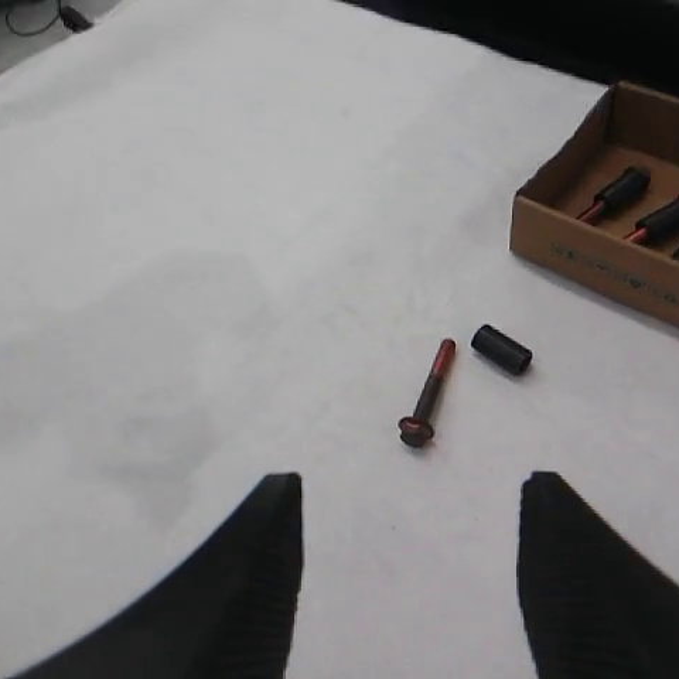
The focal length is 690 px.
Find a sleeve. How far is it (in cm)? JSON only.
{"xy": [501, 352], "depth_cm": 38.6}
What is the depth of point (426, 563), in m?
0.33
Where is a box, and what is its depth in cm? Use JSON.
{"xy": [630, 276], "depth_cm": 40.3}
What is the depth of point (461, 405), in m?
0.38
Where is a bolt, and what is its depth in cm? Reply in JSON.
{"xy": [429, 392], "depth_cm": 37.6}
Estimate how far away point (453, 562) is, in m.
0.33
